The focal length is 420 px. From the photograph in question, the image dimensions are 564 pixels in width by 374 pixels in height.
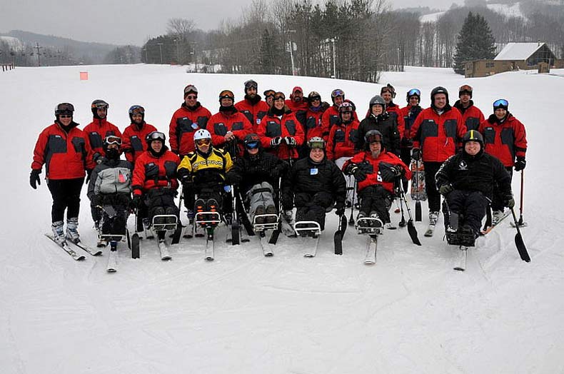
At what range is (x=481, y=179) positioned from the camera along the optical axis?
4914 mm

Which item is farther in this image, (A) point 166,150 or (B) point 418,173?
(B) point 418,173

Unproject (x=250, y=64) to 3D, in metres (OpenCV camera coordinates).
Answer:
(-3.08, -11.86, 40.97)

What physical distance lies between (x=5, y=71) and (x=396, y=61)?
5320 cm

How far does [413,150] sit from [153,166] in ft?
12.0

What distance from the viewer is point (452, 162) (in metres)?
5.08

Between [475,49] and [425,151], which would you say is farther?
[475,49]

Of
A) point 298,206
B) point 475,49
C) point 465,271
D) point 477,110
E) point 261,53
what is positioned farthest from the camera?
point 475,49

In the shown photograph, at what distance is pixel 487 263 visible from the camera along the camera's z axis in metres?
4.56

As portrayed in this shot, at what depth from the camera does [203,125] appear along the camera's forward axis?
6258 mm

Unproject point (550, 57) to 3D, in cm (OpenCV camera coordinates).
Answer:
(3125, -1510, 4931)

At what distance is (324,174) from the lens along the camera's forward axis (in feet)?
18.0

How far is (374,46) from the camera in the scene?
35.9 meters

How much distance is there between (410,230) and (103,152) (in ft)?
13.6

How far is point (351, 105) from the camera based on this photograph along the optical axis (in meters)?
6.23

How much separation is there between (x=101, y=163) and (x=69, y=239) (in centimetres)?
115

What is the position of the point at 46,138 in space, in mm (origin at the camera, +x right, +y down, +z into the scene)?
(-2939, -611, 5285)

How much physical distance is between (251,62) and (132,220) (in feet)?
118

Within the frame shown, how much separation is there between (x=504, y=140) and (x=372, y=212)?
2.41 metres

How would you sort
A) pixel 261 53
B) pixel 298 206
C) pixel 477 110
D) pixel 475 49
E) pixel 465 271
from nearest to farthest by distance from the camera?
pixel 465 271, pixel 298 206, pixel 477 110, pixel 261 53, pixel 475 49

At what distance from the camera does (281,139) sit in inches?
228

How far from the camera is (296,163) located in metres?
5.62

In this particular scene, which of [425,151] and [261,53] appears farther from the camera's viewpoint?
[261,53]
